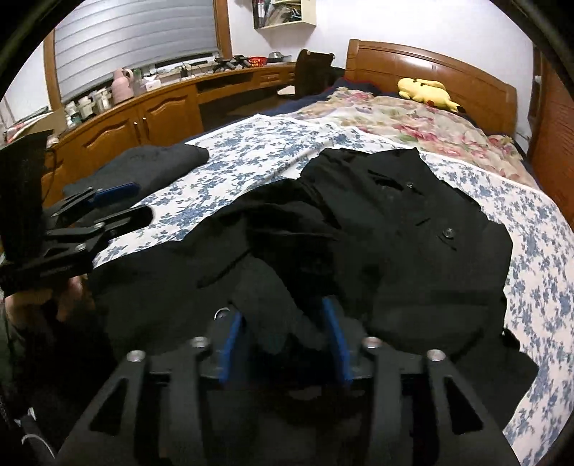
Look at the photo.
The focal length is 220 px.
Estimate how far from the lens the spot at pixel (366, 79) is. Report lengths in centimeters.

124.2 centimeters

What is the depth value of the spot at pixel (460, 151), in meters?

0.672 meters

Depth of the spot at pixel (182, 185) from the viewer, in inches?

18.3 inches

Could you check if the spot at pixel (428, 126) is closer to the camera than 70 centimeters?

no

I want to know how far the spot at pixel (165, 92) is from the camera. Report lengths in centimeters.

82.8 centimeters

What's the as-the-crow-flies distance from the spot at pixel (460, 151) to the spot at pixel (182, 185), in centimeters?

105.7 centimeters

